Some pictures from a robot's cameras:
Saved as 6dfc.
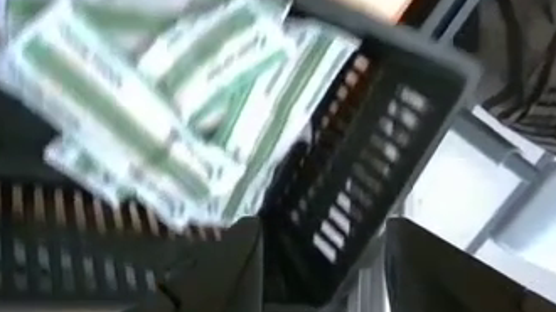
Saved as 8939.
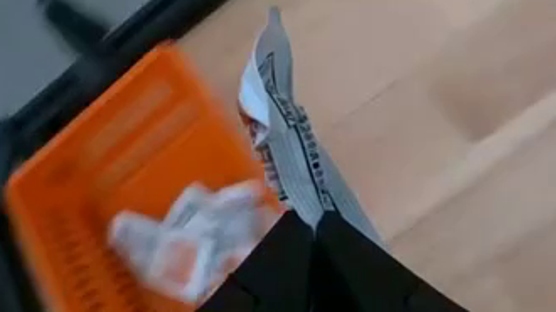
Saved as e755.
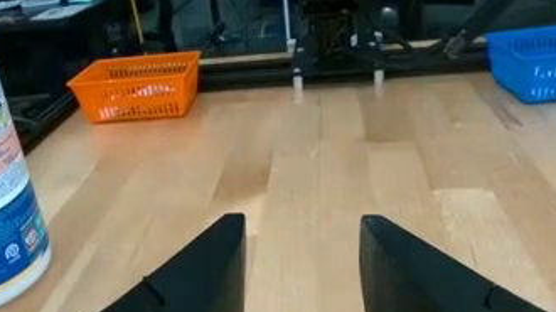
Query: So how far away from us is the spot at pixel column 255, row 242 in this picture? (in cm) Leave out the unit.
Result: 41.0
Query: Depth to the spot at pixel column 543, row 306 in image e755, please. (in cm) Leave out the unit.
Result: 32.6
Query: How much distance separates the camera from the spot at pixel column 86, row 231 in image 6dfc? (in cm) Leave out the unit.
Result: 20.0
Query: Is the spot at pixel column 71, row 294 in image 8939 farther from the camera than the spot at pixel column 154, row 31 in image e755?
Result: no
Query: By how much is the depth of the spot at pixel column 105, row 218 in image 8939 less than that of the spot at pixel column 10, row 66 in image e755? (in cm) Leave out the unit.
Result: 167.9
